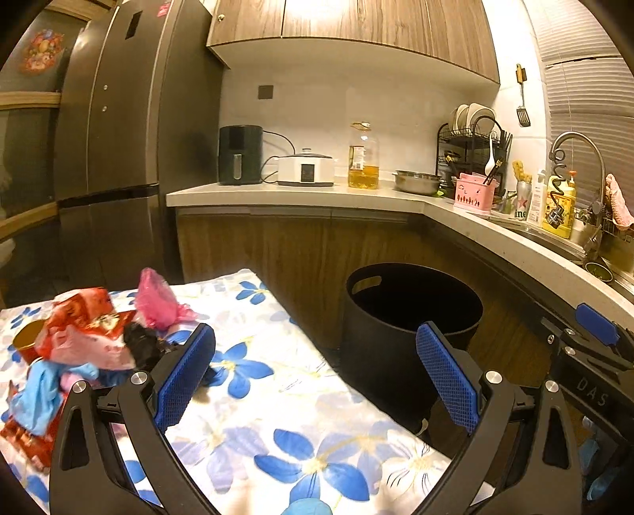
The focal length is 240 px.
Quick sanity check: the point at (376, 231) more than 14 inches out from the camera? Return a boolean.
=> true
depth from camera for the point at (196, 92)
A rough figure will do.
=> 34 inches
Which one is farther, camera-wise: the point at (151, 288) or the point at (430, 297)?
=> the point at (430, 297)
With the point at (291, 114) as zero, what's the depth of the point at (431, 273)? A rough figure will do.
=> -30 inches
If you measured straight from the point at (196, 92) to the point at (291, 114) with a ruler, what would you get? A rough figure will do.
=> 22 inches
